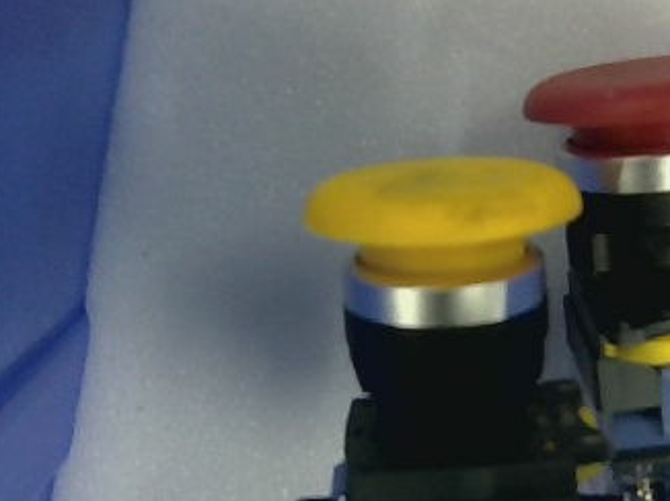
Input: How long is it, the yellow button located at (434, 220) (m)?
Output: ~0.039 m
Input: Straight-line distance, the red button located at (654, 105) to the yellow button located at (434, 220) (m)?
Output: ~0.040 m
